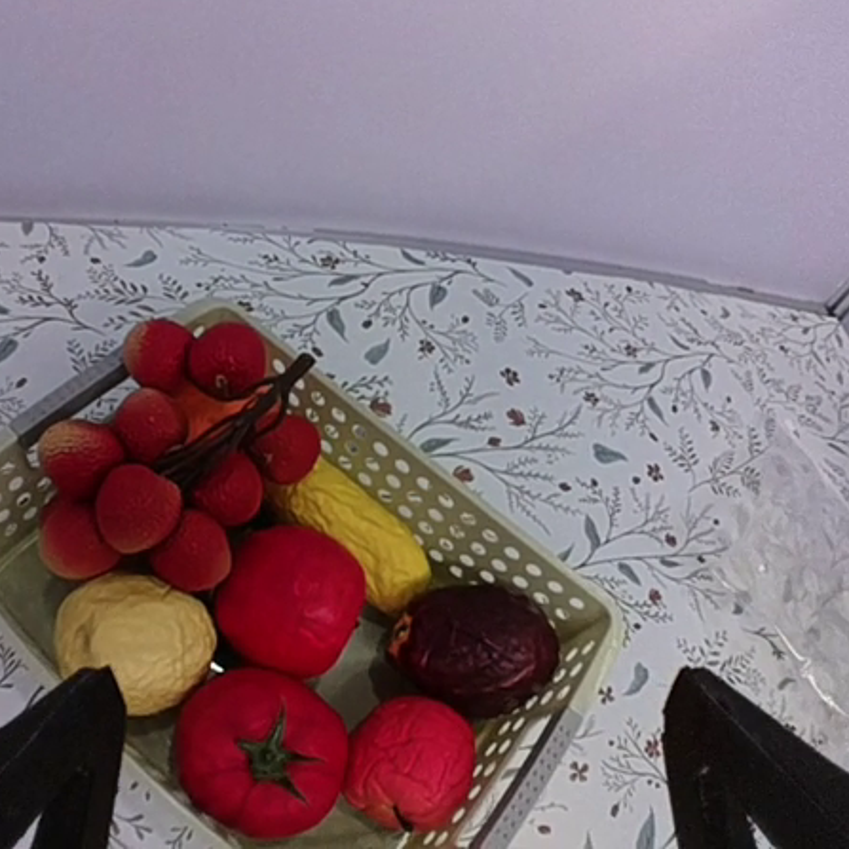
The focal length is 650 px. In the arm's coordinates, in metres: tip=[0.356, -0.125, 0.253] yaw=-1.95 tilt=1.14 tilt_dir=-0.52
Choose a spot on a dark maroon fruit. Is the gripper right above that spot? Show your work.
Dark maroon fruit: at (475, 648)
Where the gripper would land: (264, 775)
Error right in the image ≈ 0.096 m
Error up in the image ≈ 0.065 m
Image right, in the arm's axes = (cos(yaw), sin(yaw)) = (cos(-1.95), sin(-1.95)) = (-0.370, -0.929)
Image up, in the arm's axes = (-sin(yaw), cos(yaw)) = (0.929, -0.370)
Move = error right · image right + error up · image up = 0.096 · (-0.370, -0.929) + 0.065 · (0.929, -0.370) = (0.025, -0.113) m
Goal = tip + move = (0.356, -0.125) + (0.025, -0.113) = (0.381, -0.238) m
Length of the move = √(0.025² + (-0.113)²) = 0.116 m
Lined up (within 0.02 m)? 0.116 ≥ 0.02, so no
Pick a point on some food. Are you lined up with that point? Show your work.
Food: at (128, 622)
Where the gripper would land: (264, 775)
Error right in the image ≈ -0.065 m
Error up in the image ≈ 0.057 m
Image right, in the arm's axes = (cos(yaw), sin(yaw)) = (cos(-1.95), sin(-1.95)) = (-0.370, -0.929)
Image up, in the arm's axes = (-sin(yaw), cos(yaw)) = (0.929, -0.370)
Move = error right · image right + error up · image up = -0.065 · (-0.370, -0.929) + 0.057 · (0.929, -0.370) = (0.077, 0.039) m
Goal = tip + move = (0.356, -0.125) + (0.077, 0.039) = (0.433, -0.086) m
Length of the move = √(0.077² + 0.039²) = 0.086 m
Lined up (within 0.02 m)? 0.086 ≥ 0.02, so no
